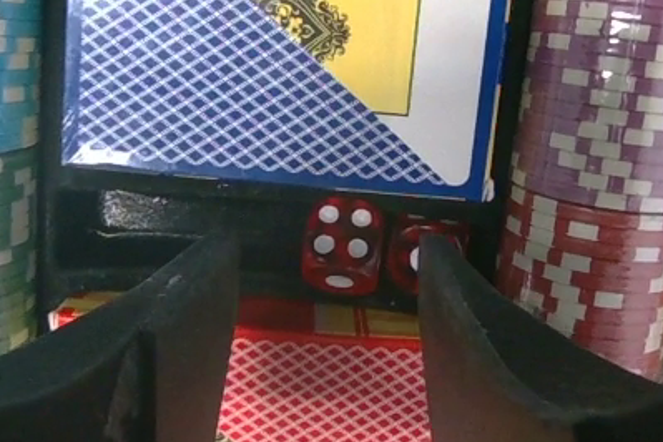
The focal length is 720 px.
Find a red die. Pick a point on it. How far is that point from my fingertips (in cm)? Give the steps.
Where the fingertips would meet: at (324, 250), depth ≈ 14.9 cm
Red die: at (341, 253), depth ≈ 16.2 cm
Forward = object depth - fingertip depth = 16.2 - 14.9 = 1.3 cm
Right of the fingertips ≈ 0.3 cm
Down from the fingertips ≈ 0.2 cm
Straight-line distance = √(forward² + right² + down²) = √(1.3² + 0.3² + 0.2²) = 1.3 cm
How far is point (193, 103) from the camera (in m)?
0.151
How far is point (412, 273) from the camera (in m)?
0.166
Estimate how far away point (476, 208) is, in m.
0.162
